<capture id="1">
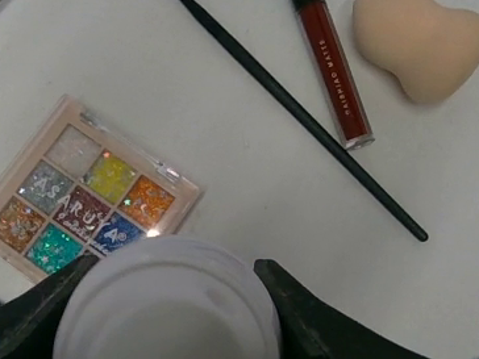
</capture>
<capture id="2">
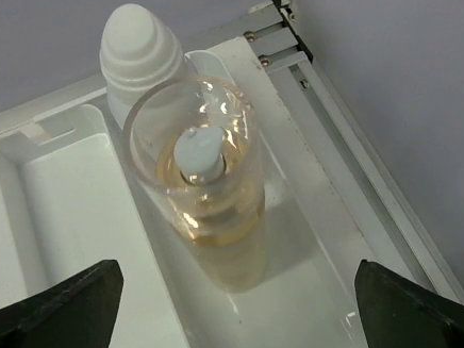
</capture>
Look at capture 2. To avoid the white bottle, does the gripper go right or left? right
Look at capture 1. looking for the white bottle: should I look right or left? left
